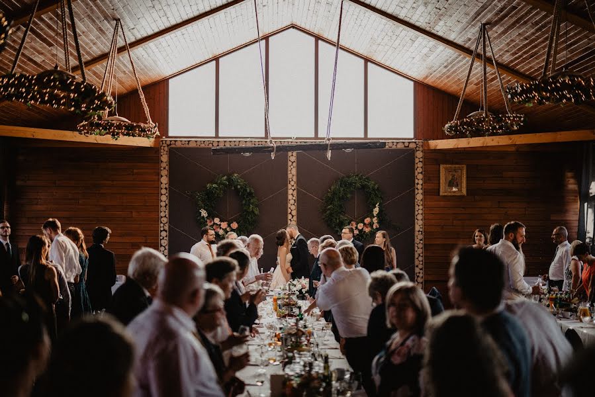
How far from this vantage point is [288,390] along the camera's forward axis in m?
2.92

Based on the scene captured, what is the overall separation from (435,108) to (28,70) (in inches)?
312

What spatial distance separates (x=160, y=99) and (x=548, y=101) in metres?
8.47

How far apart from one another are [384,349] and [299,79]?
9.74 metres

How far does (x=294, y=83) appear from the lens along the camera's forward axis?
11953mm

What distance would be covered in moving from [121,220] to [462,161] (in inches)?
289

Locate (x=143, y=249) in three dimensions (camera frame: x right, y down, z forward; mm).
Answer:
(-966, 317, 3445)

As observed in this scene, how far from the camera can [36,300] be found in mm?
1624

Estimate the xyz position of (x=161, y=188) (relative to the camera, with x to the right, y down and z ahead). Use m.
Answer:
(-2.87, -0.20, 11.64)

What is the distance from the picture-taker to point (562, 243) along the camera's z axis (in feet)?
27.4

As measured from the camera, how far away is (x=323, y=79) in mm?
11977

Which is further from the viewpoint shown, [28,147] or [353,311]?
[28,147]

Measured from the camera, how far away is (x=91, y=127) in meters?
7.40

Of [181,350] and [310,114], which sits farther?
[310,114]

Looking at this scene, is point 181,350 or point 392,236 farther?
point 392,236

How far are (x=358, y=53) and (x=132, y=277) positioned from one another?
374 inches

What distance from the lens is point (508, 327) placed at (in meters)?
2.08

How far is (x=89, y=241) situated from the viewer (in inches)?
455

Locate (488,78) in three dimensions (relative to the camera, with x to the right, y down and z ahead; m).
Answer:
(3.51, -2.21, 10.12)

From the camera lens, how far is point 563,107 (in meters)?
9.84

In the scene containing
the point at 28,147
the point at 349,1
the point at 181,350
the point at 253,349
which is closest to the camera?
the point at 181,350

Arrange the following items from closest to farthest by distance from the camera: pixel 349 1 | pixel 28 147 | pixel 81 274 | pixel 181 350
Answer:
pixel 181 350 → pixel 81 274 → pixel 349 1 → pixel 28 147

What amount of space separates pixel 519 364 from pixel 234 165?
10081 mm
